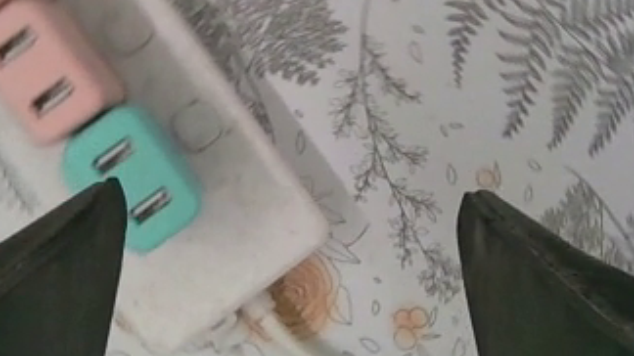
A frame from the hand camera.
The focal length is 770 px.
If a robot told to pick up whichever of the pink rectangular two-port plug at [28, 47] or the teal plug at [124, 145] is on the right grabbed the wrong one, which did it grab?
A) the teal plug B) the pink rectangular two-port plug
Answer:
B)
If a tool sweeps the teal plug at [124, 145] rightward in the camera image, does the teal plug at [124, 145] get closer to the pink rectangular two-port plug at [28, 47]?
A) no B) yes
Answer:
A)
